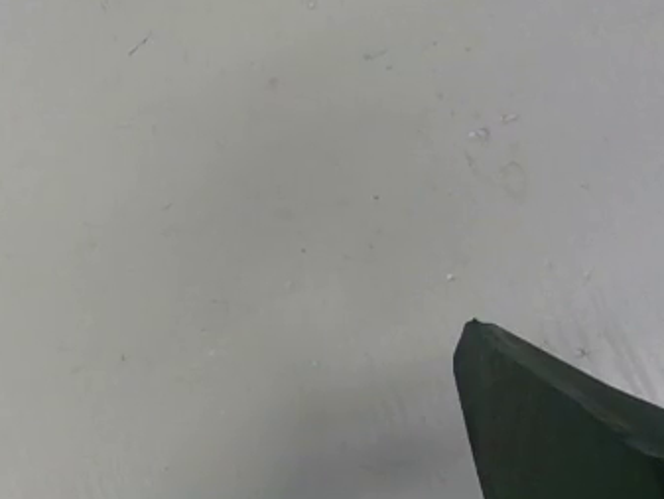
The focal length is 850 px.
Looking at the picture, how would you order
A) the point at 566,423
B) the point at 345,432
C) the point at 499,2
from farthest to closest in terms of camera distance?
the point at 499,2 → the point at 345,432 → the point at 566,423

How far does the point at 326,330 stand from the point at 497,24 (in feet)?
0.383

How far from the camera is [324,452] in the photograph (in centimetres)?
27.4

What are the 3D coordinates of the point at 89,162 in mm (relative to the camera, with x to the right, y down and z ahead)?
(-91, -33, 310)

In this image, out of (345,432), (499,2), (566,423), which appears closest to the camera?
(566,423)

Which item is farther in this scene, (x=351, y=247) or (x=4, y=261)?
(x=4, y=261)

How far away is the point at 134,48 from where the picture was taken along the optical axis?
0.317 m

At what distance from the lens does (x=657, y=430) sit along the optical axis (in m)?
0.102

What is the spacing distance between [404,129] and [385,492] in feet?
0.386

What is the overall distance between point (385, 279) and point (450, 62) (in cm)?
7.6

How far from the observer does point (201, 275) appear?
294 millimetres

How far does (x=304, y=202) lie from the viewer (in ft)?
0.959

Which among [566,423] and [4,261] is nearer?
[566,423]

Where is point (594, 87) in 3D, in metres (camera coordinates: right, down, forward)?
(0.082, -0.051, 0.282)

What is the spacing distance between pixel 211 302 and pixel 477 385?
161mm

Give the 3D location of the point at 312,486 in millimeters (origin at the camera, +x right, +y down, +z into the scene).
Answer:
(-7, 75, 272)

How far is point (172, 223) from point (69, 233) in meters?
0.041

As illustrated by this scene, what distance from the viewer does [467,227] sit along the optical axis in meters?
0.280

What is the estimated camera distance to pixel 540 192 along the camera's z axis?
27.9cm

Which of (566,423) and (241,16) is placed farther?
(241,16)

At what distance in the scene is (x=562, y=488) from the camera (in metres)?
0.111

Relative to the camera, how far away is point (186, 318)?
291 mm
